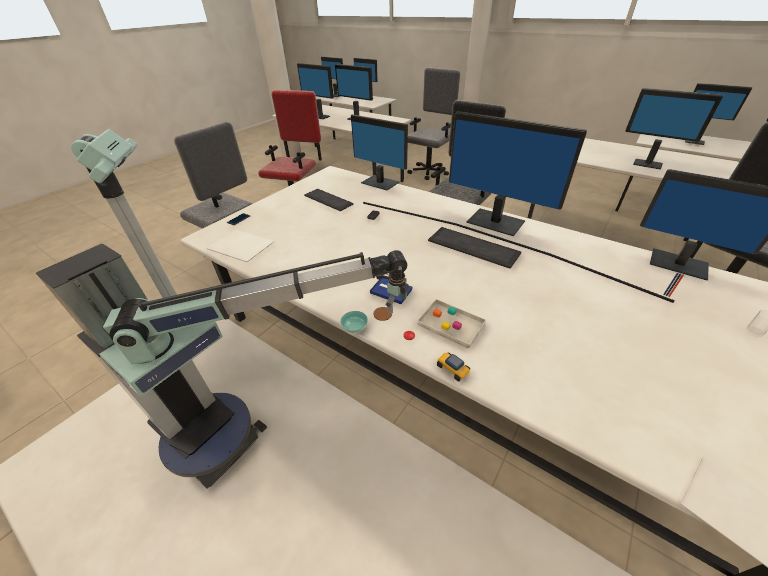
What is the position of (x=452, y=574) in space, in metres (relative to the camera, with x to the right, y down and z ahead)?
(0.288, 1.203, 1.495)

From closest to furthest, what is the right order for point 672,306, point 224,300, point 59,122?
point 224,300, point 672,306, point 59,122

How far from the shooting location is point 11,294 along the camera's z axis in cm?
306.2

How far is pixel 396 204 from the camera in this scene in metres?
2.560

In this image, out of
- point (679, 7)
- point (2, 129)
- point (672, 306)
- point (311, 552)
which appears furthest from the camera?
point (2, 129)

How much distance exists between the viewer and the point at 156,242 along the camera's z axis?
3644 millimetres

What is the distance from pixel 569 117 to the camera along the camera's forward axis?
4.703m

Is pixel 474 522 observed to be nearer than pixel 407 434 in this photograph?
Yes

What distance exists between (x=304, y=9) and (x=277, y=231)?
229.58 inches

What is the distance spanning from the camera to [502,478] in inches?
71.74

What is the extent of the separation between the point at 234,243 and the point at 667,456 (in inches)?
89.73

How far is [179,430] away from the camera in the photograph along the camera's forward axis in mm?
1787

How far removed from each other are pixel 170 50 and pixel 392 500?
21.609ft

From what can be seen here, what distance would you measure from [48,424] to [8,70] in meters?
4.444

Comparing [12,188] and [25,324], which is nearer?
[25,324]

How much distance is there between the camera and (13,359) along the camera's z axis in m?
2.508

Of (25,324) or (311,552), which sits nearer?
(311,552)

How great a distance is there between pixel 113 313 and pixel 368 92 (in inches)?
138.65

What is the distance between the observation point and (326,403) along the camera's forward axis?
83.76 inches

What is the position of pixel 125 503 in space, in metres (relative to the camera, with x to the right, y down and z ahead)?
(-1.261, 1.051, 1.737)

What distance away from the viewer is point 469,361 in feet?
4.849

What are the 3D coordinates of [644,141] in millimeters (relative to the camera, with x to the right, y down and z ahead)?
(2520, -1417, 3444)

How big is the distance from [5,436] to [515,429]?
2.945 meters
